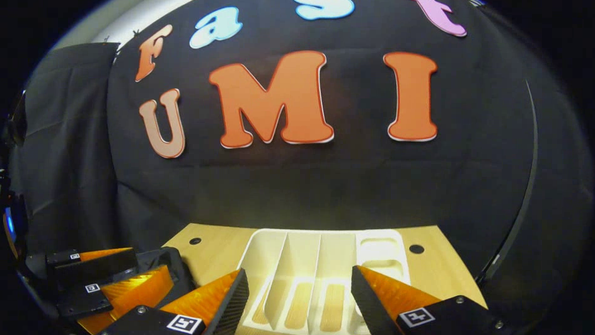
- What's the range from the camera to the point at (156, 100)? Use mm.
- Roughly 626 millimeters.
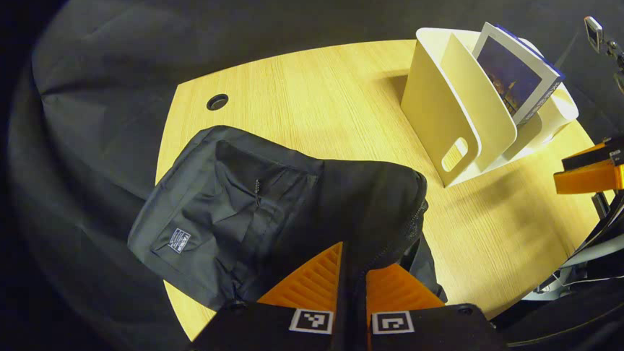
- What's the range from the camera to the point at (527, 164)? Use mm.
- Roughly 336 millimeters.
